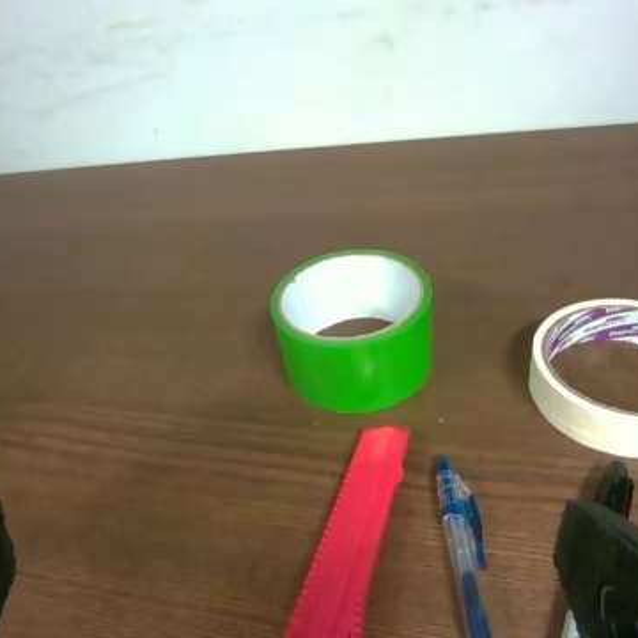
> State the lateral offset of the green tape at column 355, row 373 with respect to the gripper tips.
right by 1.3 inches
> In gripper-forward terms, how far away is the green tape at column 355, row 373 from the tips?
7.5 inches
